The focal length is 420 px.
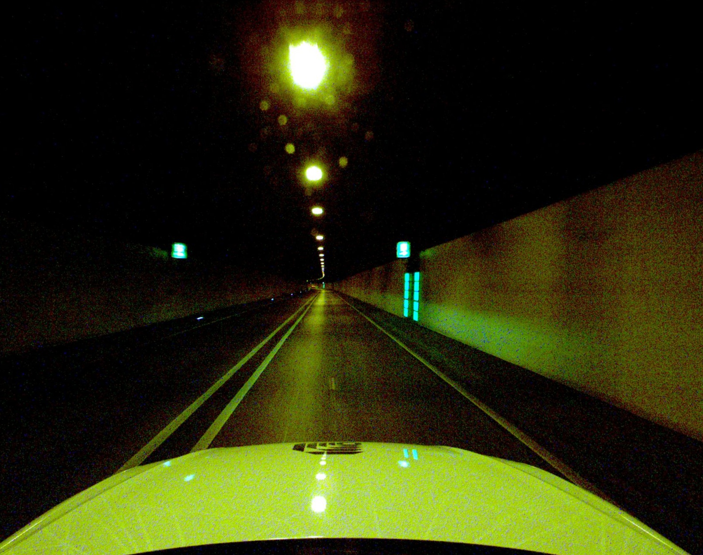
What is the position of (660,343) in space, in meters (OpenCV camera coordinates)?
(3.06, 0.65, 4.45)

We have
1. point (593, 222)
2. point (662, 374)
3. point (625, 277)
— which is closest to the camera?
point (662, 374)

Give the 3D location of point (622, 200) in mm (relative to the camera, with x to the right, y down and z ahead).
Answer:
(3070, -875, 5086)

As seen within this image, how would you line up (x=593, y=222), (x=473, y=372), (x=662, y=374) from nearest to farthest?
(x=662, y=374)
(x=593, y=222)
(x=473, y=372)

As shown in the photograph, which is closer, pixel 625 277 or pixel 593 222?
pixel 625 277

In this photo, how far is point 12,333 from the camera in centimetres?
787

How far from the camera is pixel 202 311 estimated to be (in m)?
20.7

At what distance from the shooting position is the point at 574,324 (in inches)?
231

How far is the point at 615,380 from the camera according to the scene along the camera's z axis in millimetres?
5050

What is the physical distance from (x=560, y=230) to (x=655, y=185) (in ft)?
5.86

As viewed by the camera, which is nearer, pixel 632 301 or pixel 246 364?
pixel 632 301

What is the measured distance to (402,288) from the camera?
60.6ft

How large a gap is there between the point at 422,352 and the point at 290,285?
64.3 metres

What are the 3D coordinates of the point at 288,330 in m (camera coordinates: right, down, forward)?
(-2.25, 1.82, 14.49)

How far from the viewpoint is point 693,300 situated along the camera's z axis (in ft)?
13.4

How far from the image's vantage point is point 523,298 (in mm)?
7343

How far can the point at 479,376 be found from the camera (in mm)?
6780

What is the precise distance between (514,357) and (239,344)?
657 centimetres

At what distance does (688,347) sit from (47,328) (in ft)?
36.1

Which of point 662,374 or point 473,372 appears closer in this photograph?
point 662,374

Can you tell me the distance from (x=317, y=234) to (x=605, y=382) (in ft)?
75.2

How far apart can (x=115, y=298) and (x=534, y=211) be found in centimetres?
1125

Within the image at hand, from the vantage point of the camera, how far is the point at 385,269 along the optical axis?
23820mm
